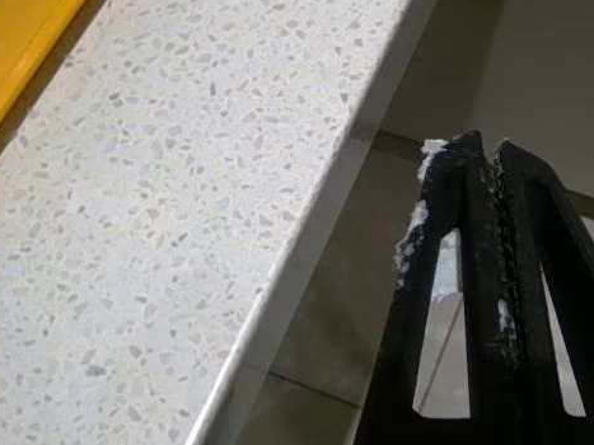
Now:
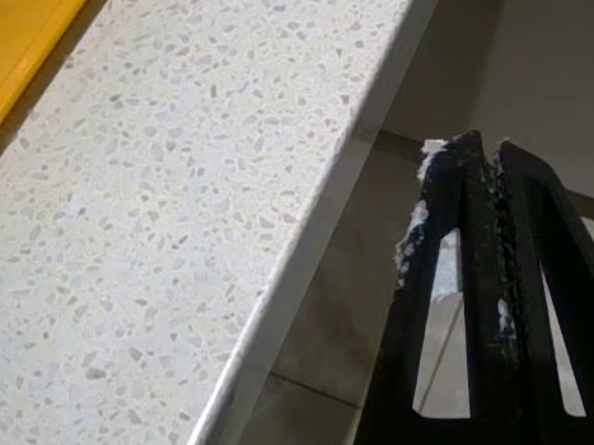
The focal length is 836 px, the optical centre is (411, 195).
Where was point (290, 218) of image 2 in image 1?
[289, 215]
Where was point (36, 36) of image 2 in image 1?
[36, 34]
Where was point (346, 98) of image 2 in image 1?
[345, 96]
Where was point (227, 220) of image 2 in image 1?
[226, 218]
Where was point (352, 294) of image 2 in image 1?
[352, 293]
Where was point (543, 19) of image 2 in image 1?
[543, 19]
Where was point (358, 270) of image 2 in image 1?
[357, 269]
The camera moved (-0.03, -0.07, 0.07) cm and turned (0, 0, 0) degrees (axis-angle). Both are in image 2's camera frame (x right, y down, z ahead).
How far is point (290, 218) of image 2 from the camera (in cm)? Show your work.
Same point in image 1: (289, 215)
Lens distortion: small
Corrected for the turn = (289, 215) rotated by (0, 0, 0) degrees = (289, 215)
Shift in y = 215 - 218 = -3 px, too small to triangulate
Depth ≈ 26.7 cm
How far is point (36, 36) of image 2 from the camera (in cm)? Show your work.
Same point in image 1: (36, 34)
Lens distortion: small
Corrected for the turn = (36, 34) rotated by (0, 0, 0) degrees = (36, 34)
Shift in y = 34 - 36 = -2 px, too small to triangulate
Depth ≈ 28.4 cm
